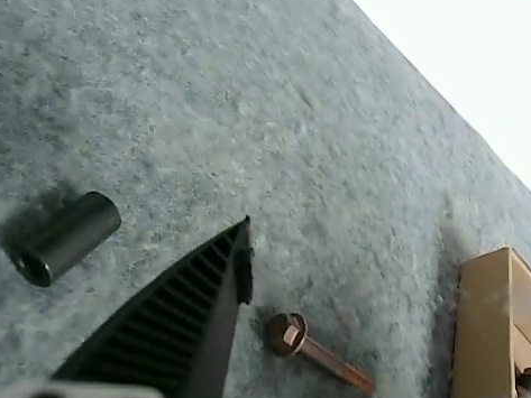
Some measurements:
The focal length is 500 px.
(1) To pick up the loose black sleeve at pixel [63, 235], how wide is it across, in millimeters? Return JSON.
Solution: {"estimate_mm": 18}
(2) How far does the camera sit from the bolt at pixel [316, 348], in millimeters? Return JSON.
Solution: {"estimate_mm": 231}
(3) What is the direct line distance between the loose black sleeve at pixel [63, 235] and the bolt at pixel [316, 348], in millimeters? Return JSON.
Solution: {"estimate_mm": 124}
